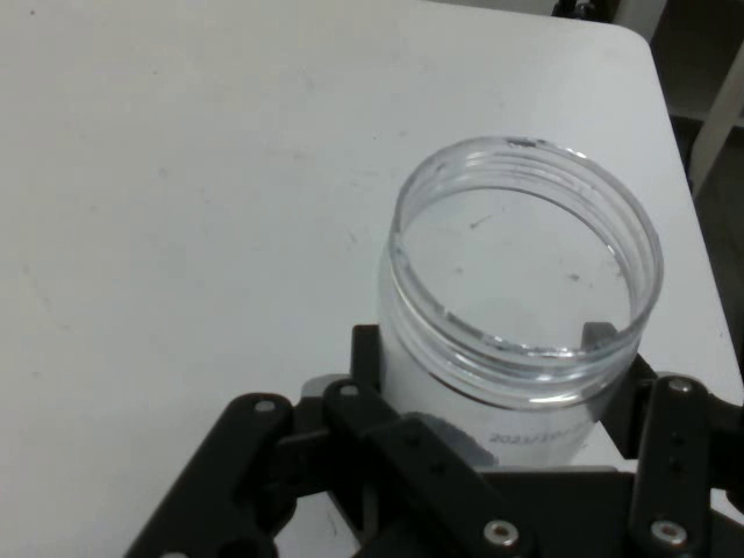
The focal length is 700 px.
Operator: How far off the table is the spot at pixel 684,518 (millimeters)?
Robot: 216
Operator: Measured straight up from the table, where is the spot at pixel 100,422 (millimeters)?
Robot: 0
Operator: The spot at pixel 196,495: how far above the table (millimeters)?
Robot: 204
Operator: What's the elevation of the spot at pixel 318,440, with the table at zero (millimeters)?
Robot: 185
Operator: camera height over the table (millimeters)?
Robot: 315
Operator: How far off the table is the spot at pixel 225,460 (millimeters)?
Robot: 198
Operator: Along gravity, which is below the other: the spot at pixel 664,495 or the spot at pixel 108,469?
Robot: spot at pixel 108,469
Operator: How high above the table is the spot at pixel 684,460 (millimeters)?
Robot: 207
